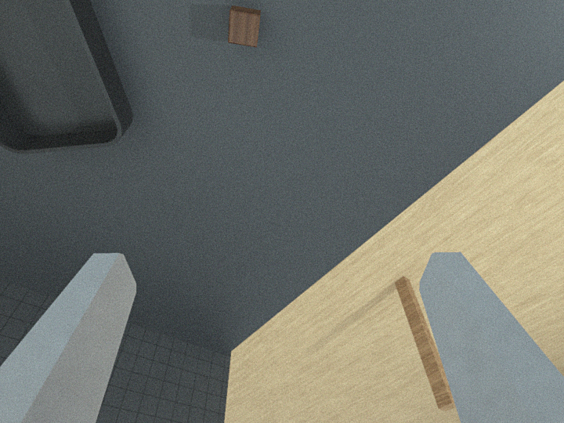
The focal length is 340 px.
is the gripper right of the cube Yes
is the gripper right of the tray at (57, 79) Yes
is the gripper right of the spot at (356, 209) No
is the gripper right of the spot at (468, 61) No
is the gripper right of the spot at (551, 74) No
